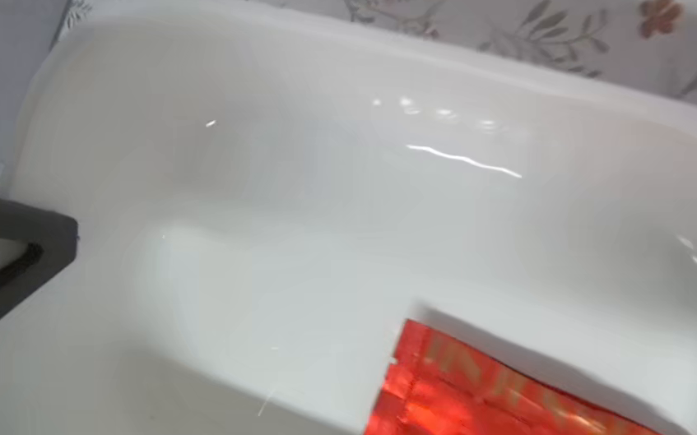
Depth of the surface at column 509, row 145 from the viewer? 0.186 meters
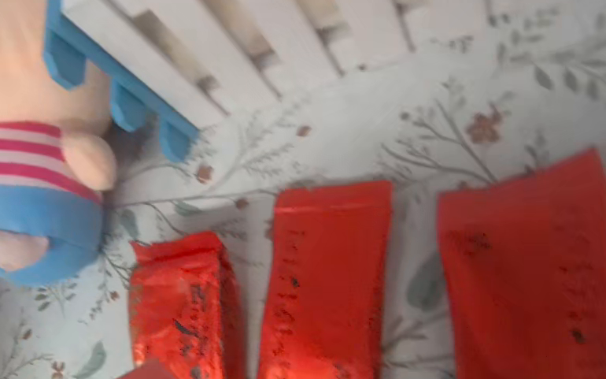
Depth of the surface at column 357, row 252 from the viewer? 0.227 meters
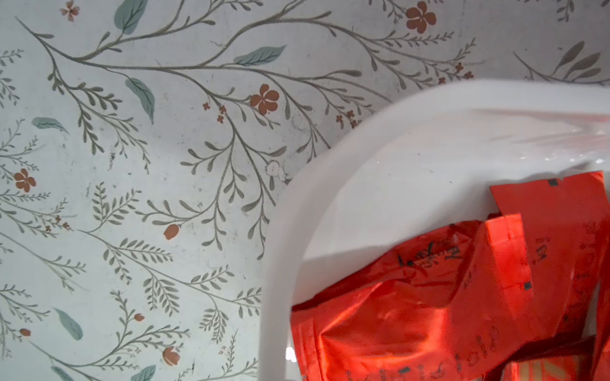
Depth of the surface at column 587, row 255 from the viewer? 0.156 meters
